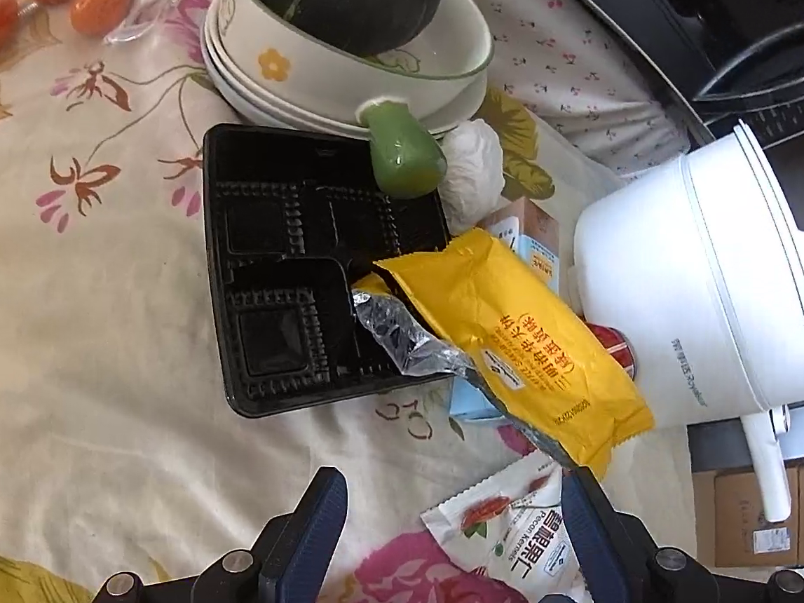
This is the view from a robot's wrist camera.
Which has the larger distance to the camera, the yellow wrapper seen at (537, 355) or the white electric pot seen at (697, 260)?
white electric pot
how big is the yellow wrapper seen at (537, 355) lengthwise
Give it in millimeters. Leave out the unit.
110
